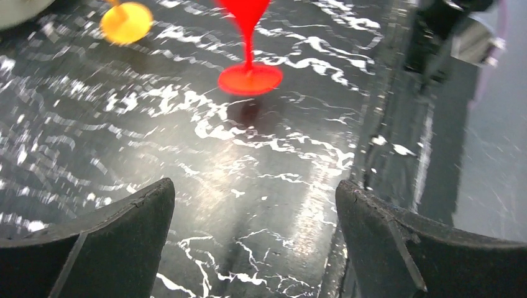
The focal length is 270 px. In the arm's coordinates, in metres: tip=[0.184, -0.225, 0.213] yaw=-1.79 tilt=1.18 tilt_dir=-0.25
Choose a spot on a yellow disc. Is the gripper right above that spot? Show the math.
Yellow disc: pixel (127, 21)
Where the gripper would land: (247, 213)
Error right in the image ≈ -0.189 m
Error up in the image ≈ 0.288 m
Image right, in the arm's axes = (cos(yaw), sin(yaw)) = (cos(-1.79), sin(-1.79)) = (-0.217, -0.976)
Image up, in the arm's axes = (-sin(yaw), cos(yaw)) = (0.976, -0.217)
Move = error right × image right + error up × image up = -0.189 × (-0.217, -0.976) + 0.288 × (0.976, -0.217) = (0.322, 0.122) m
New position = tip + move = (0.184, -0.225) + (0.322, 0.122) = (0.506, -0.103) m
Distance to move = √(0.322² + 0.122²) = 0.344 m
Lined up (within 0.02 m)? 0.344 ≥ 0.02, so no
